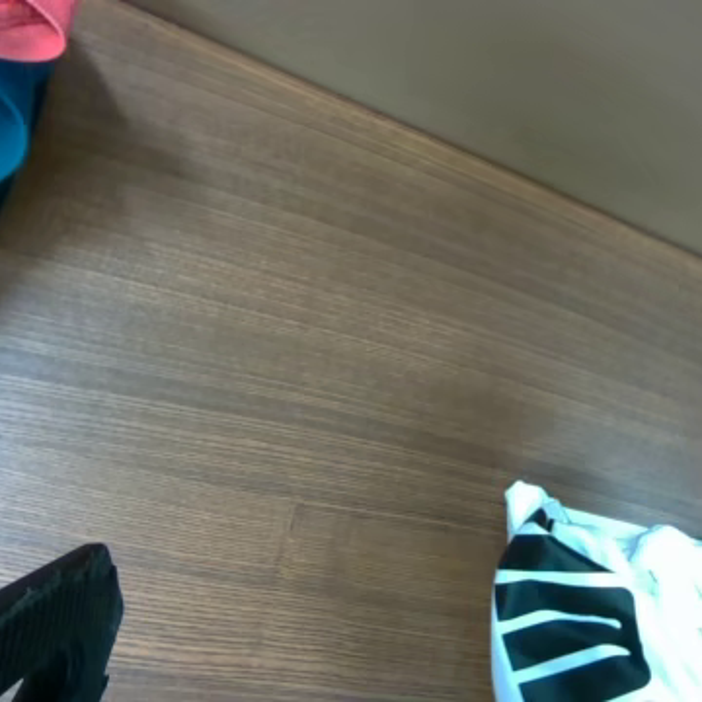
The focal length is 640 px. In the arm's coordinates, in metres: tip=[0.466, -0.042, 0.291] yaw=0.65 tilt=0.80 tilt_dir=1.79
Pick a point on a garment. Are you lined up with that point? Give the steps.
Garment: at (14, 30)
Going straight down, the gripper lands at: (221, 529)
Offset right in the image ≈ -0.111 m
Offset up in the image ≈ 0.195 m
Image right, in the arm's axes = (cos(yaw), sin(yaw)) = (cos(0.65), sin(0.65)) = (0.796, 0.605)
Image up, in the arm's axes = (-sin(yaw), cos(yaw)) = (-0.605, 0.796)
Move = offset right × image right + offset up × image up = -0.111 × (0.796, 0.605) + 0.195 × (-0.605, 0.796) = (-0.206, 0.088) m
New position = tip + move = (0.466, -0.042) + (-0.206, 0.088) = (0.260, 0.046) m
Length of the move = √((-0.206)² + 0.088²) = 0.224 m
Lined up (within 0.02 m)? 0.224 ≥ 0.02, so no
